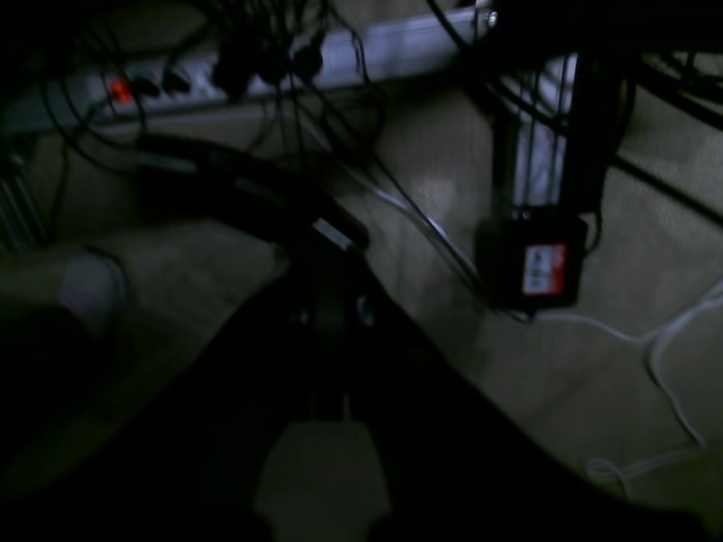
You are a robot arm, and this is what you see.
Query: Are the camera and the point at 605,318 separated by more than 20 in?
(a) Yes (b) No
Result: (a)
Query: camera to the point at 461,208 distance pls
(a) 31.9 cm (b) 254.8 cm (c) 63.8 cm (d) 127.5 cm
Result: (c)
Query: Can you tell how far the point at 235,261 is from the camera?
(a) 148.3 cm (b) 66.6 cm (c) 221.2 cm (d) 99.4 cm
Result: (b)
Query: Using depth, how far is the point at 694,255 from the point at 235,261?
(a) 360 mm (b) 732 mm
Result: (b)
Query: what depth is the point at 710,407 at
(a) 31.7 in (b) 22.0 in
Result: (a)
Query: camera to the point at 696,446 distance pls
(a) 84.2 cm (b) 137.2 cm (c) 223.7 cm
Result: (a)
